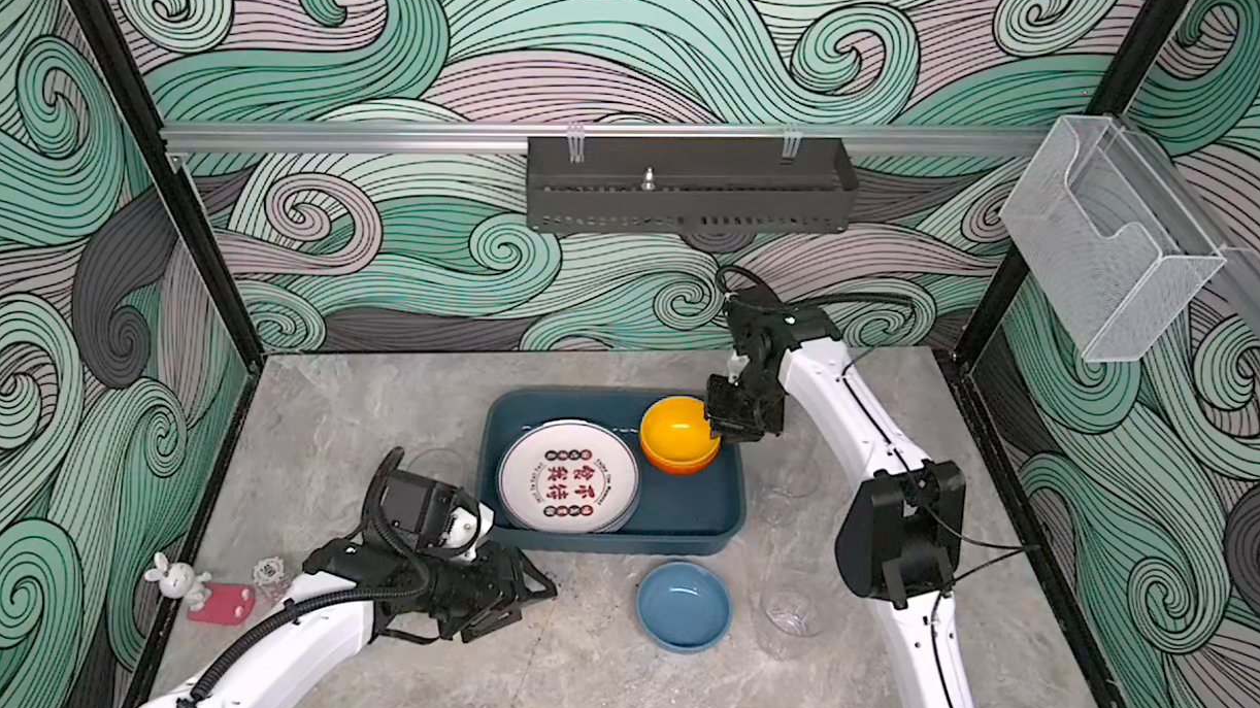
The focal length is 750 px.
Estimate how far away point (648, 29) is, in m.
0.899
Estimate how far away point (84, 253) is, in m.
0.864
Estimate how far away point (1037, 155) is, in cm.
95.2
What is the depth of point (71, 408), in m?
0.842
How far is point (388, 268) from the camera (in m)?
1.170
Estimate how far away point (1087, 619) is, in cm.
99.7
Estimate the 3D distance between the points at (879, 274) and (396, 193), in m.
0.748
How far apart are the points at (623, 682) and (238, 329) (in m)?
0.830
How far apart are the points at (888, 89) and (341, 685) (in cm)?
100.1
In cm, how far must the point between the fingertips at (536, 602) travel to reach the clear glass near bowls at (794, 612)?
33.4
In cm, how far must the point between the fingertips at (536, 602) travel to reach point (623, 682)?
16.4
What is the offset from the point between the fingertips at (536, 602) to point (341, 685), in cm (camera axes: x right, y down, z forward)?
-23.5, 11.5, 6.4
